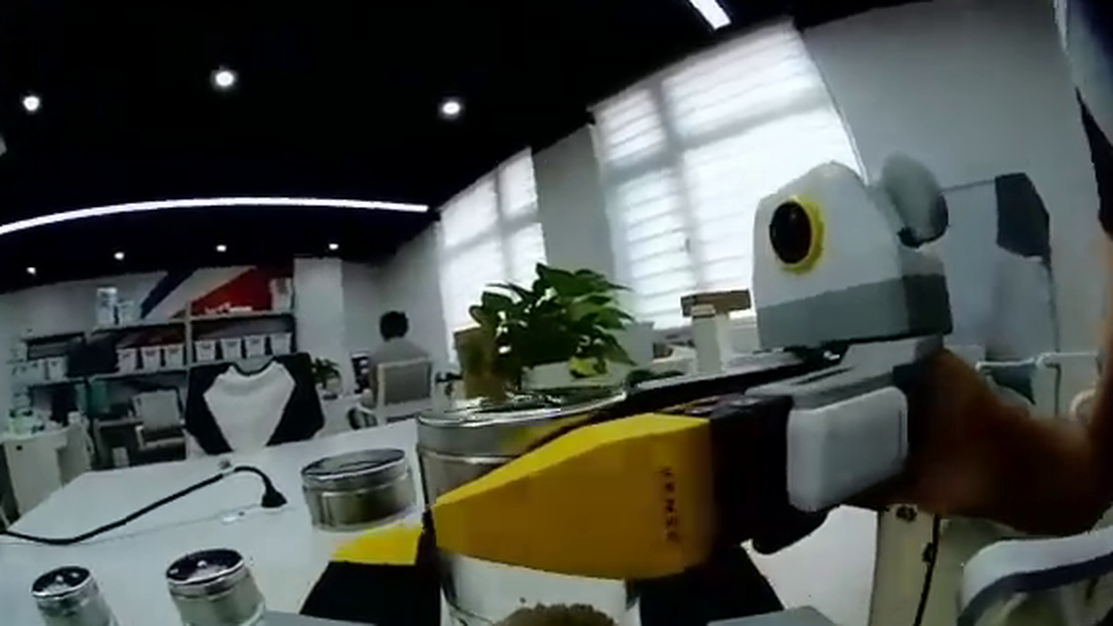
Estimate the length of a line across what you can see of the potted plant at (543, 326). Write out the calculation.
Physical size ≈ 36.1 cm
Opposite edges: (483, 335), (627, 314)
Size in pixels = √((627 - 483)² + (335 - 314)²) = 146 px
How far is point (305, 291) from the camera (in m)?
4.53
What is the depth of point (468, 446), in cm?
8.2
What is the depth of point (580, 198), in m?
2.84
